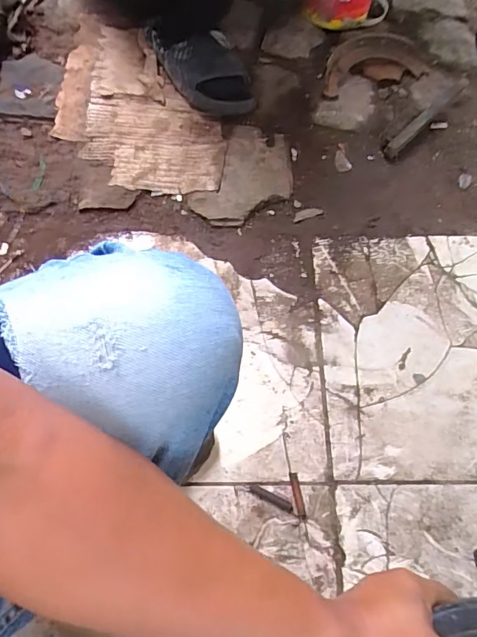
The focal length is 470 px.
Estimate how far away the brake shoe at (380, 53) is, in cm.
95.2
